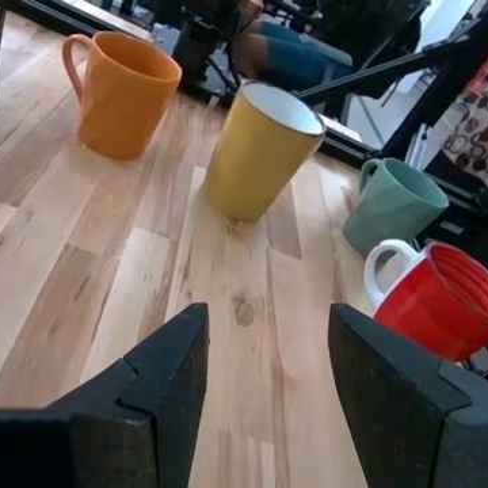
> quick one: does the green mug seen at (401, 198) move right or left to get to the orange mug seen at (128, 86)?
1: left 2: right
1
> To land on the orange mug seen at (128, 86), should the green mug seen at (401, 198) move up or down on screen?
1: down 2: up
2
